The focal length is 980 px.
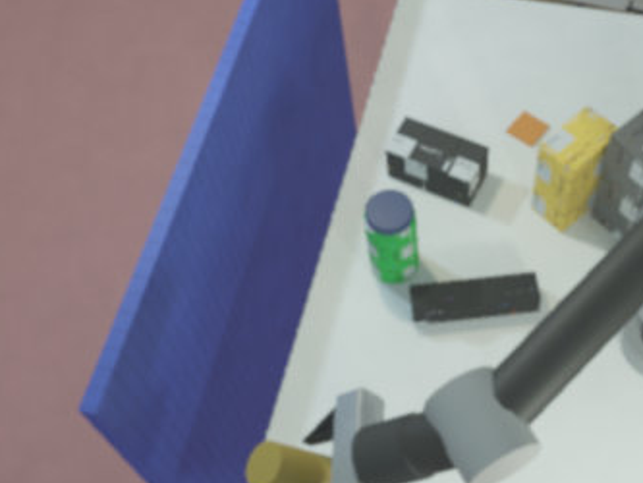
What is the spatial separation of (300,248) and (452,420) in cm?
92.9

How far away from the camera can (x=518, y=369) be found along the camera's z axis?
0.89m

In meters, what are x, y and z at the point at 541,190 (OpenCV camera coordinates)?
(0.307, -0.071, 1.342)

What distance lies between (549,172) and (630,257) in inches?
16.17

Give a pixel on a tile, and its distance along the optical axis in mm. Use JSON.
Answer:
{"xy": [528, 128], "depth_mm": 1468}

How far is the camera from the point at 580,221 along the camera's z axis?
1.38 meters

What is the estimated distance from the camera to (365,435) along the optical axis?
96.0 cm

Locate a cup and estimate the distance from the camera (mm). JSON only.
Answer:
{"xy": [290, 474], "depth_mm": 1003}

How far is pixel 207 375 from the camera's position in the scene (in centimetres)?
139.7

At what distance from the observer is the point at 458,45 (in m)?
1.57

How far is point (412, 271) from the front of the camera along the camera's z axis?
4.424 ft

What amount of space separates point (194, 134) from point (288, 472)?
0.45 m

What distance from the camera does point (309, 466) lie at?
102.1 cm

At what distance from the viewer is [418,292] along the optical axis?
4.302 ft

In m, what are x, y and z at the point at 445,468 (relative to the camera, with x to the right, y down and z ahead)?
(0.117, 0.214, 0.912)
